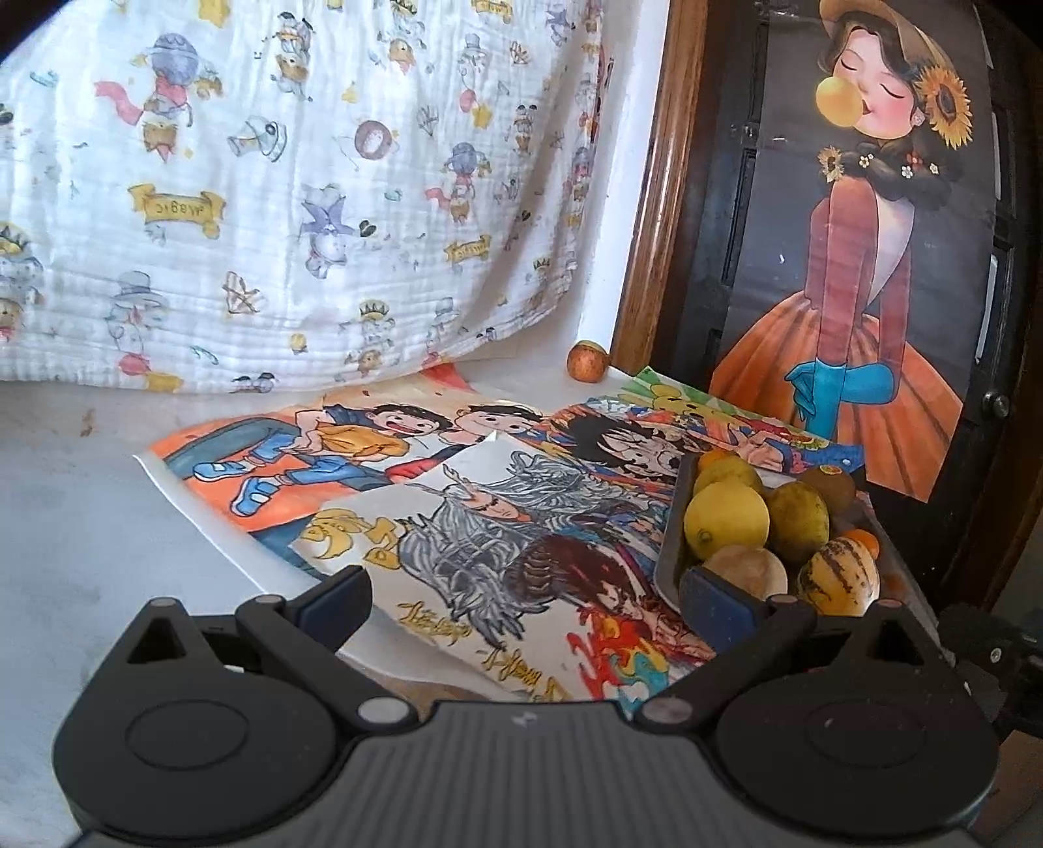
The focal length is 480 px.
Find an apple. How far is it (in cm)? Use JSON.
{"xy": [588, 360], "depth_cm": 73.6}
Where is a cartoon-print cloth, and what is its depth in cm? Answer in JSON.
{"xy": [259, 196], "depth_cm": 25.5}
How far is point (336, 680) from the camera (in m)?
0.07
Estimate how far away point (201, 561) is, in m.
0.19
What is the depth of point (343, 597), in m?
0.11
